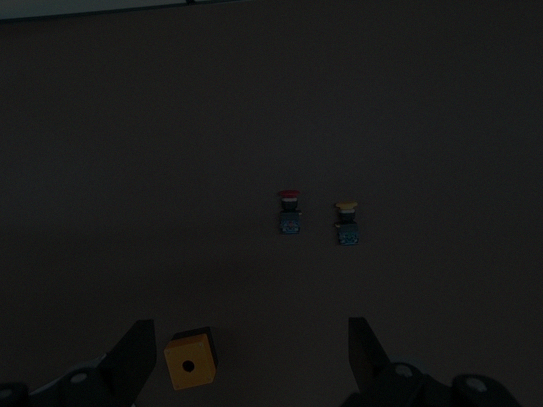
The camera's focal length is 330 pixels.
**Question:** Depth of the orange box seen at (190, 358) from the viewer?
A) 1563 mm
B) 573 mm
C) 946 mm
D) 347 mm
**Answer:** B)

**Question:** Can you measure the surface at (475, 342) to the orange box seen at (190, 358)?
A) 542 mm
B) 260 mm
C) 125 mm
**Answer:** A)

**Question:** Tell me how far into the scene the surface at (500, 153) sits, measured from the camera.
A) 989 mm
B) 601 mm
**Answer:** B)

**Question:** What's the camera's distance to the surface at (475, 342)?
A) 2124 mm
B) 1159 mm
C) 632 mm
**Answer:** C)

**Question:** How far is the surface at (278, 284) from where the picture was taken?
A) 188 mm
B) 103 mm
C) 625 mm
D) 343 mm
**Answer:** C)

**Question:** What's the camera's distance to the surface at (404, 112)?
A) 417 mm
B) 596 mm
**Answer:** B)

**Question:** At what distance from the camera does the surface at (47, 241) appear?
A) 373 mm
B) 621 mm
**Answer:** B)

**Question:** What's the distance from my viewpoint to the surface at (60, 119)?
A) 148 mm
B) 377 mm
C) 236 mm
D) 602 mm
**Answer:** D)

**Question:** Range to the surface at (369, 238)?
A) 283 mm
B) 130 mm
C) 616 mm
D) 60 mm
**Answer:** C)

